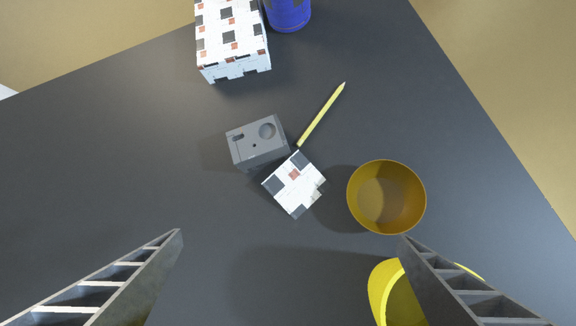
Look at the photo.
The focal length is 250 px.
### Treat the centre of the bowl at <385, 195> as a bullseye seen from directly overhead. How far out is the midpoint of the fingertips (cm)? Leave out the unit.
9.7

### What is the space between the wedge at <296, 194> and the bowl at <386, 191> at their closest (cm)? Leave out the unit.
2.9

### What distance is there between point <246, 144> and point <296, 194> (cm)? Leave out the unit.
9.3

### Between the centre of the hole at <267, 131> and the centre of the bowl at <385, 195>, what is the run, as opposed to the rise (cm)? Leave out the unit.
16.4

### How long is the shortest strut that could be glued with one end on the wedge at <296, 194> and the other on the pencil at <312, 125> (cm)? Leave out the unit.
1.1

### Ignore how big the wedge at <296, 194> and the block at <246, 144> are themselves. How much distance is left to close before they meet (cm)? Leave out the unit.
0.6

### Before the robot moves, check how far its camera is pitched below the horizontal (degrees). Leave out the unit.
70

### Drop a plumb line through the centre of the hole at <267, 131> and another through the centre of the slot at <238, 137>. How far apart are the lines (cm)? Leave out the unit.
4.0

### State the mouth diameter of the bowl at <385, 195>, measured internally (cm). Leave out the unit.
8.5

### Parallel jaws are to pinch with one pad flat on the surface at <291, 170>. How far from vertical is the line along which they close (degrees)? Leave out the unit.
19

